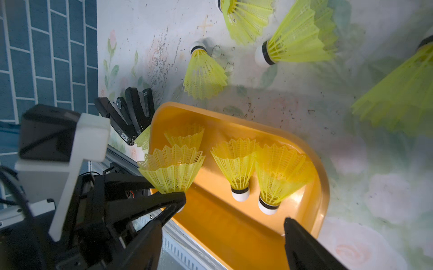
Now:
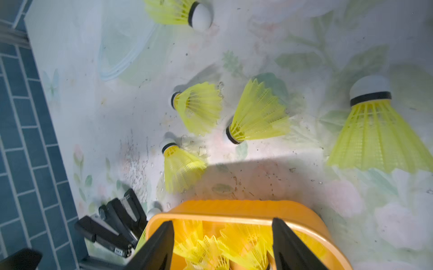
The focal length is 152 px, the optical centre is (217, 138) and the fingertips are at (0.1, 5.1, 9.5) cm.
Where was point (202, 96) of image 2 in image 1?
[252, 2]
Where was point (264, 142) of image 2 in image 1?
[296, 74]
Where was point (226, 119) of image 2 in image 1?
[267, 38]
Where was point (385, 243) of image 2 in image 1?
[365, 208]
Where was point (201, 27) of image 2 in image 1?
out of view
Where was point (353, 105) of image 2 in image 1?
[421, 47]
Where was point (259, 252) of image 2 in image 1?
[245, 166]
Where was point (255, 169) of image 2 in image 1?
[273, 101]
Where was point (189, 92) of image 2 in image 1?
out of view
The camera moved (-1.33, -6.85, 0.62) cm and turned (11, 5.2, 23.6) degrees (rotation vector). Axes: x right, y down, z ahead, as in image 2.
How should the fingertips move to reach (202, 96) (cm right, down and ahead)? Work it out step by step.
Match in image 1: (252, 2)
Lens distortion: small
With the camera's turn undone = (252, 2) rotated by (-11, -5.2, -23.6) degrees = (190, 47)
Parallax in y = 47 - 96 = -49 px
Pixels from centre = 47 - 138 = -91 px
Depth = (focal length * move down - pixels from centre * move ahead) / parallax = (152 * (-6.85) - (-91) * 0.62) / (-49) = (-1041.2 - (-56.42)) / (-49) = -984.78 / (-49) = 20.1 cm
Right of the camera: about -2.0 cm
Down from the camera: about -5.3 cm
From the fingertips = (right, down, depth) - fingertips = (-2.0, -5.3, 20.1) - (0.1, 5.1, 9.5) = (-2.1, -10.4, 10.6) cm
Between the fingers? no
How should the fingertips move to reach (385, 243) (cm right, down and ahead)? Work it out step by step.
Match in image 1: (365, 208)
Lens distortion: small
With the camera's turn undone = (365, 208) rotated by (-11, -5.2, -23.6) degrees = (369, 173)
Parallax in y = 173 - 243 = -70 px
Pixels from centre = 173 - 138 = 35 px
Depth = (focal length * move down - pixels from centre * move ahead) / parallax = (152 * (-6.85) - 35 * 0.62) / (-70) = (-1041.2 - 21.7) / (-70) = -1062.9 / (-70) = 15.2 cm
Right of the camera: about 16.9 cm
Down from the camera: about 9.9 cm
From the fingertips = (right, down, depth) - fingertips = (16.9, 9.9, 15.2) - (0.1, 5.1, 9.5) = (16.8, 4.8, 5.7) cm
Between the fingers? no
